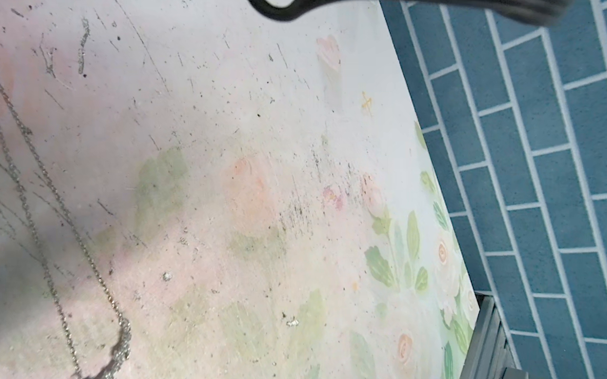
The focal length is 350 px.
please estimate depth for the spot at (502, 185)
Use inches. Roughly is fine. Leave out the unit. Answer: 20
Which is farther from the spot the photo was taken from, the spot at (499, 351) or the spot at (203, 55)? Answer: spot at (499, 351)
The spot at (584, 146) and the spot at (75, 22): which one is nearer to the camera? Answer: spot at (75, 22)
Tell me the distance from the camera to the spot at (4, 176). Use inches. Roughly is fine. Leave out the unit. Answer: 5
